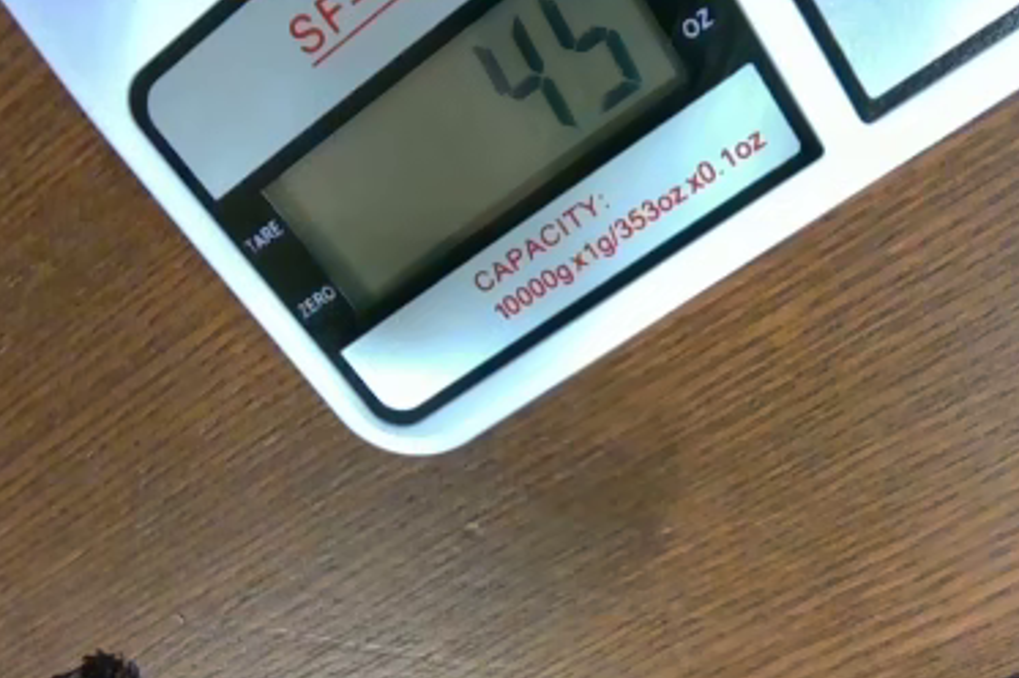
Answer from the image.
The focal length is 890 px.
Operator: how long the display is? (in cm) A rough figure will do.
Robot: about 5 cm
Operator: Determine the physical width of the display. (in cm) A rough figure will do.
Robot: about 2 cm
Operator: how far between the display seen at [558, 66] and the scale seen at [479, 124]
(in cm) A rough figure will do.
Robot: about 1 cm
